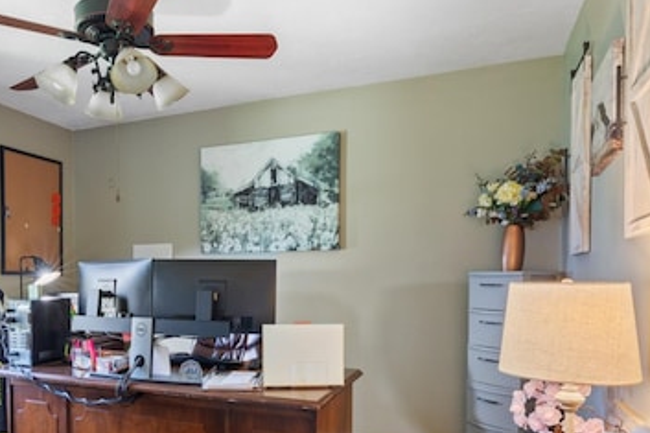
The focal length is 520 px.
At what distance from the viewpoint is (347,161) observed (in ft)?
12.7

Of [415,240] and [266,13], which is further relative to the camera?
[415,240]

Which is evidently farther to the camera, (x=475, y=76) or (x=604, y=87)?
(x=475, y=76)

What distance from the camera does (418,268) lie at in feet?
12.1

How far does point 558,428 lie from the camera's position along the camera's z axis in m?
1.91

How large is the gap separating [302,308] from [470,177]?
1.42 m

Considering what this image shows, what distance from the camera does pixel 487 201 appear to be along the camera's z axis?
3.32 m

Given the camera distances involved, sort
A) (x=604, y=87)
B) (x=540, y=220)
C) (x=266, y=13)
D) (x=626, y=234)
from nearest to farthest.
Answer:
(x=626, y=234), (x=604, y=87), (x=266, y=13), (x=540, y=220)

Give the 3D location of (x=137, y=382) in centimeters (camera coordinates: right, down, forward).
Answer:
(-88, 78, 226)

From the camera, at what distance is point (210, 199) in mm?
4087

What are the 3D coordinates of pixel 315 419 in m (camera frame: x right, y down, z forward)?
(-0.04, 0.83, 2.07)

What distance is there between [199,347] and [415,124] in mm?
2153

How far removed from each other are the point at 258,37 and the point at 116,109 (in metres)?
0.77

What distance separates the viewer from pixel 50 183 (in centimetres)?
419

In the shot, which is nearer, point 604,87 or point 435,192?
point 604,87

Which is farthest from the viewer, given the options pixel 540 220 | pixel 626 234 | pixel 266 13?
pixel 540 220

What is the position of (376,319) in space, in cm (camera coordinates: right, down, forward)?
(34, 73, 371)

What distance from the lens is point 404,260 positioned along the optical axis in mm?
3711

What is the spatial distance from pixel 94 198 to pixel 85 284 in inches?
83.4

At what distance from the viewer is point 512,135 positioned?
364 cm

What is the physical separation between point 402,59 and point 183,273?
77.9 inches

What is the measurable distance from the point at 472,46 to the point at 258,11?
1.32 metres

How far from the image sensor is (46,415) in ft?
7.77
